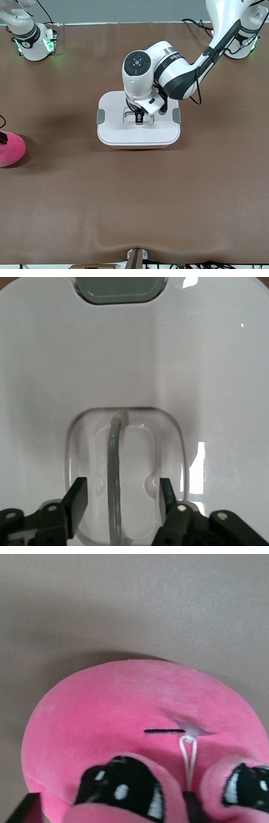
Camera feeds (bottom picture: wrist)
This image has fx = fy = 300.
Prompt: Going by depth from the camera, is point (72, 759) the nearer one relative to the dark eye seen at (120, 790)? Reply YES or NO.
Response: NO.

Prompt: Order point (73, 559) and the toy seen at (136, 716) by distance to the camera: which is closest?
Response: toy seen at (136, 716)

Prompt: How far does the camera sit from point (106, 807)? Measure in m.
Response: 0.125

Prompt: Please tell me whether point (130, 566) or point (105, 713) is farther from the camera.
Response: point (130, 566)

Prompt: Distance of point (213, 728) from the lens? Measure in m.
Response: 0.176

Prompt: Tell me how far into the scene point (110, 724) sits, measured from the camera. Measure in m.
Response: 0.177

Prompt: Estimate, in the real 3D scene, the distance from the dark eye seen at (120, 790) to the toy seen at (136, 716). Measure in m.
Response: 0.053

